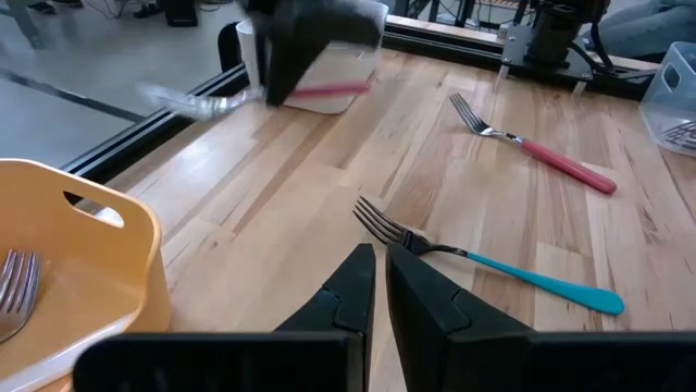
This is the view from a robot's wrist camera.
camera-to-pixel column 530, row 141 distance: 38.1 cm
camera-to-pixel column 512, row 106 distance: 46.1 cm
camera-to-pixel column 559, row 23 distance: 48.2 cm
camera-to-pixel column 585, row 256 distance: 27.8 cm
